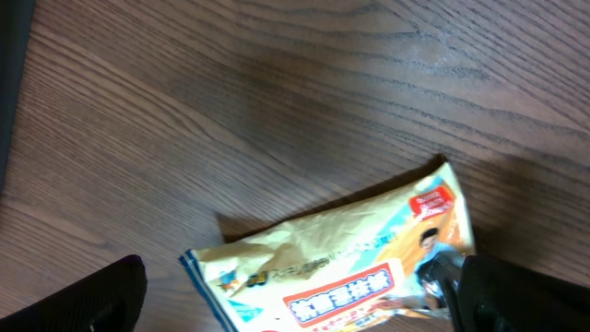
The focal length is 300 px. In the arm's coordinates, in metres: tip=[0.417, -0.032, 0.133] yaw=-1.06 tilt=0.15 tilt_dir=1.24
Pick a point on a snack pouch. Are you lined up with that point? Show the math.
Snack pouch: at (323, 275)
Spot straight below the gripper: (313, 149)
Error right in the picture: about 0.011 m
Error up in the picture: about -0.092 m
Picture right, in the arm's axes = (cos(yaw), sin(yaw)) = (cos(-1.06), sin(-1.06)) = (0.489, -0.872)
Picture up, in the arm's axes = (-sin(yaw), cos(yaw)) = (0.872, 0.489)
Move = error right * picture right + error up * picture up = 0.011 * (0.489, -0.872) + (-0.092) * (0.872, 0.489) = (-0.075, -0.055) m
Target = tip + move = (0.417, -0.032) + (-0.075, -0.055) = (0.342, -0.087) m
Length of the move = sqrt((-0.075)^2 + (-0.055)^2) = 0.093 m
Lined up (within 0.02 m)? 0.093 >= 0.02, so no
